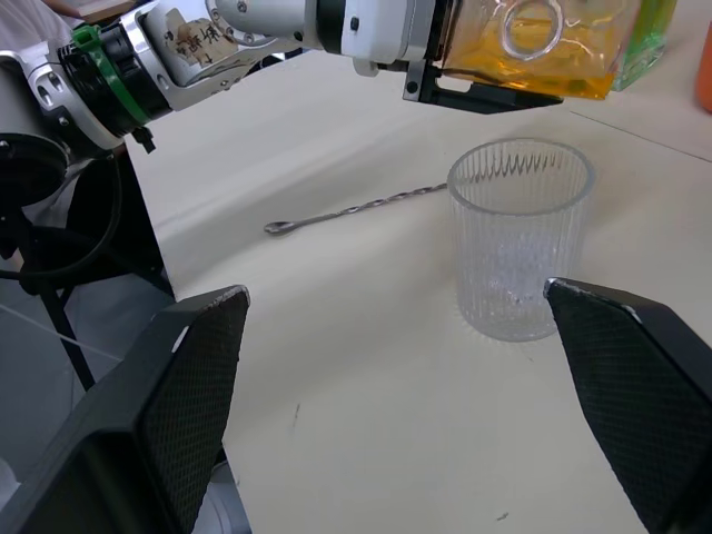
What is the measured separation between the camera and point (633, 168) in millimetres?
339

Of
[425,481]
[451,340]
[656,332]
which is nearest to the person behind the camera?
[656,332]

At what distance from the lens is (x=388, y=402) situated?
239mm

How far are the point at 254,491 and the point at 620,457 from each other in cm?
19.0

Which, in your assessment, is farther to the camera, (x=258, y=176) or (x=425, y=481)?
(x=258, y=176)

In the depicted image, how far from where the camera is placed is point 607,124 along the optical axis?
389mm

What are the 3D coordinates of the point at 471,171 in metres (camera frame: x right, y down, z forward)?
(0.060, -0.048, 0.230)

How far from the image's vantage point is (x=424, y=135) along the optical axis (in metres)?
0.434

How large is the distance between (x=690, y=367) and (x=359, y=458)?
0.604 ft

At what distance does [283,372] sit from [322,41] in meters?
0.188

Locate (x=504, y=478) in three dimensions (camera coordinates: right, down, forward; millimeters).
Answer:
(68, 100, 200)

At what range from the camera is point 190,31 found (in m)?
0.249

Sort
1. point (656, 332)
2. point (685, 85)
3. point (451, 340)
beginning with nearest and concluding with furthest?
point (656, 332) < point (451, 340) < point (685, 85)

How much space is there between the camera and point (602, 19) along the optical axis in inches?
6.48

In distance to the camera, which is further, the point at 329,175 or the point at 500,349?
the point at 329,175

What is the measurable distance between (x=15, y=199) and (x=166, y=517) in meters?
0.286

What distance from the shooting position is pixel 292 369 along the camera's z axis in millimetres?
267

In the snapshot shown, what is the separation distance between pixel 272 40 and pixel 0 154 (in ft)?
0.531

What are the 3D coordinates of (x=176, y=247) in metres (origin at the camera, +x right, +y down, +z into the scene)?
(-0.159, -0.013, 0.383)

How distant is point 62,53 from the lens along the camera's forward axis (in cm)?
24.6

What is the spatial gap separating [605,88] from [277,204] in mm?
284

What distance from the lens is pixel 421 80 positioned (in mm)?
215

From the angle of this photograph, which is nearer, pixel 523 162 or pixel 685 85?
pixel 523 162
